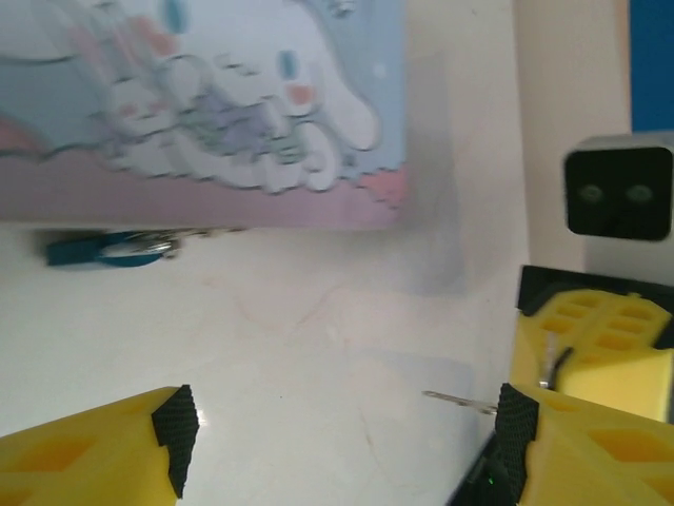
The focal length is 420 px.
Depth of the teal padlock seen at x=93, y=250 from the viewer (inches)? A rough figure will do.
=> 5
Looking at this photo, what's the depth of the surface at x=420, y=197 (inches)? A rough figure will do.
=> 13
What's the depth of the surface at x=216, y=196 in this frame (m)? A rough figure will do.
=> 0.10
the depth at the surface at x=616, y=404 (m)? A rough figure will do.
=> 0.13
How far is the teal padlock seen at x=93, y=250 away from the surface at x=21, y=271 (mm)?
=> 21
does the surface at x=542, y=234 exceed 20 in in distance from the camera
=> Yes.
